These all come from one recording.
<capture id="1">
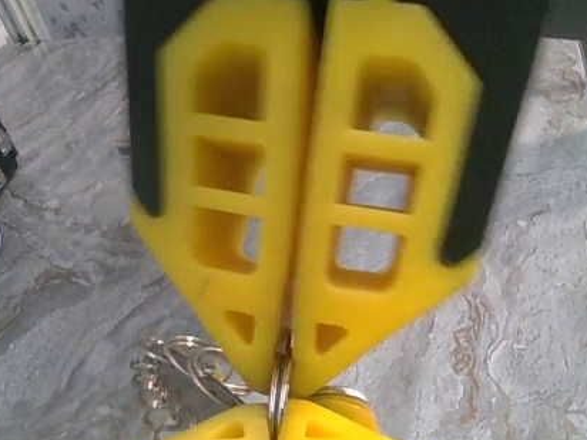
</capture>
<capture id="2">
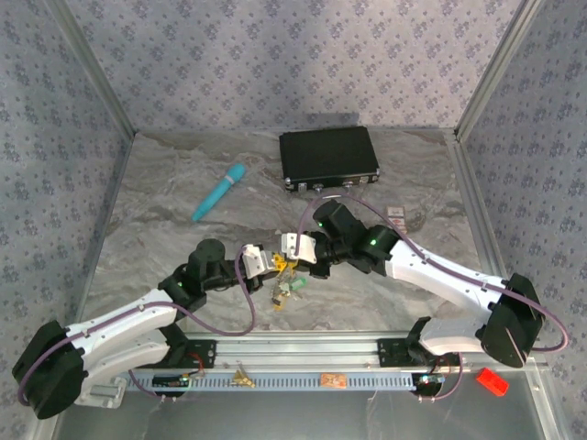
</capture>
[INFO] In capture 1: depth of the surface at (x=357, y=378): 28.6 centimetres
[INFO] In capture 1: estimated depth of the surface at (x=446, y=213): 7.6 centimetres
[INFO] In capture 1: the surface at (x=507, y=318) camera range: 30.0 centimetres
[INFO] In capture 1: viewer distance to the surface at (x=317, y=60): 8.1 centimetres
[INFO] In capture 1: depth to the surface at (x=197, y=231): 8.5 centimetres
